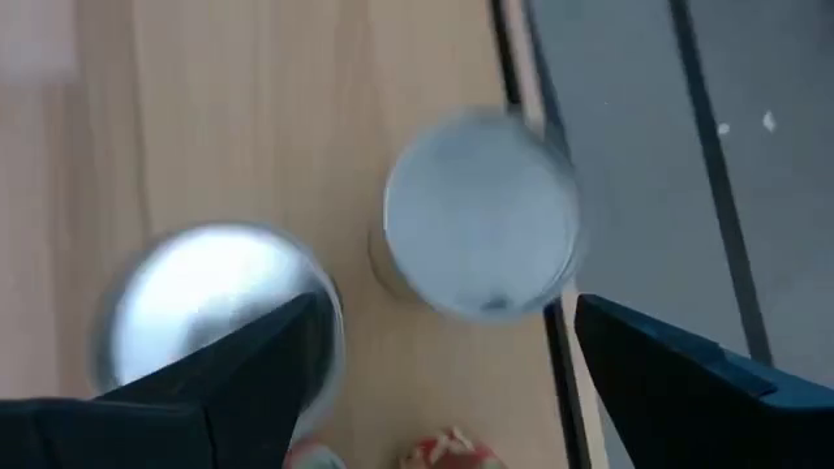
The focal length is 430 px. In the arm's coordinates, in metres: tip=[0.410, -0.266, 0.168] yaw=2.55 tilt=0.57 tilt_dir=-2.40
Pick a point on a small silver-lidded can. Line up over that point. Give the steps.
Small silver-lidded can: pixel (476, 240)
Where the gripper would land: (434, 311)
Gap right in the image ≈ 0.014 m
Gap up in the image ≈ 0.024 m
Image right, in the arm's axes = (cos(yaw), sin(yaw)) = (cos(2.55), sin(2.55)) = (-0.830, 0.558)
Image up, in the arm's axes = (-sin(yaw), cos(yaw)) = (-0.558, -0.830)
Move = gap right · image right + gap up · image up = 0.014 · (-0.830, 0.558) + 0.024 · (-0.558, -0.830) = (-0.025, -0.012) m
New position = tip + move = (0.410, -0.266) + (-0.025, -0.012) = (0.385, -0.278) m
Length of the move = √((-0.025)² + (-0.012)²) = 0.028 m
Lined up before the move (within 0.02 m)? 0.028 ≥ 0.02, so no
